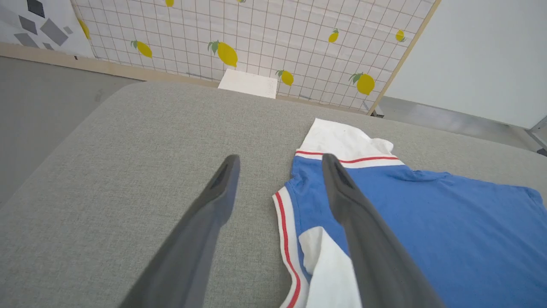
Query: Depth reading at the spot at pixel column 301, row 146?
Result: The spot at pixel column 301, row 146 sits 31.8cm from the camera.
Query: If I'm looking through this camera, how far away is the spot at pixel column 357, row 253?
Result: The spot at pixel column 357, row 253 lies at roughly 6.4cm from the camera.
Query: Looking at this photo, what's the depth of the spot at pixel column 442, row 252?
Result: The spot at pixel column 442, row 252 sits 24.0cm from the camera.
